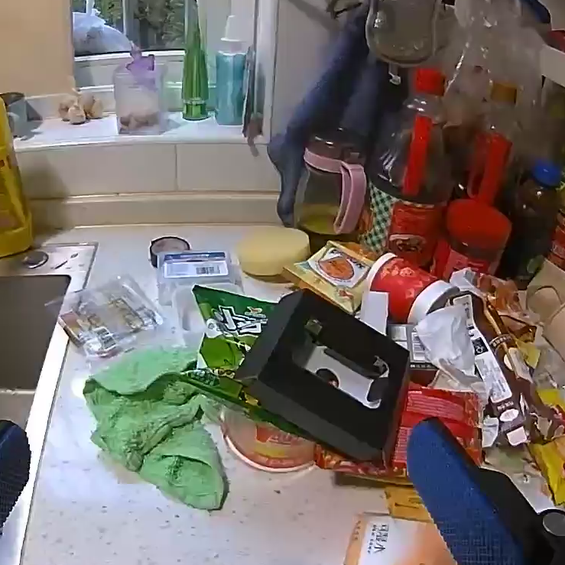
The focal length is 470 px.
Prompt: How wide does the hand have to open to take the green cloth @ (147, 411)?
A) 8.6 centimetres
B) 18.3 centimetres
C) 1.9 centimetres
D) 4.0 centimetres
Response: A

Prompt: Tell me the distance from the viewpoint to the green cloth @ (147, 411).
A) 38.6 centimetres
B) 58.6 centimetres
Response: A

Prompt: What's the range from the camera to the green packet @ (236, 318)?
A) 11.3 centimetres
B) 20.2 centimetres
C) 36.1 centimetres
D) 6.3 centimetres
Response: C

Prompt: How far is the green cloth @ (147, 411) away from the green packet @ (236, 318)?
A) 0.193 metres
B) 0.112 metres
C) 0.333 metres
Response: B

